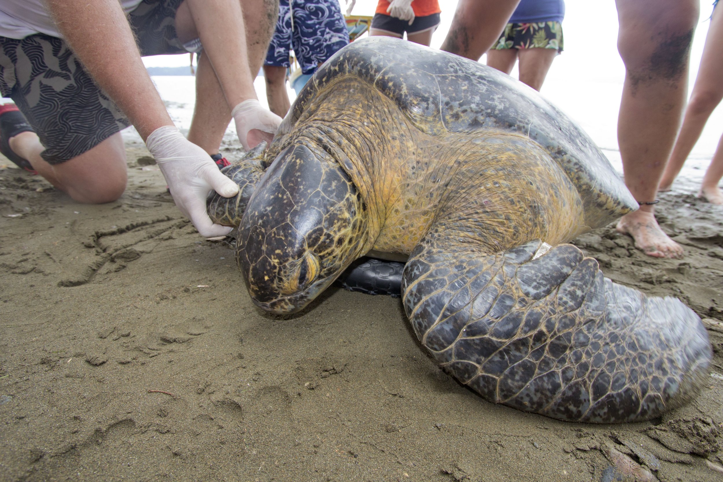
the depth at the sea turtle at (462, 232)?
57.5 cm

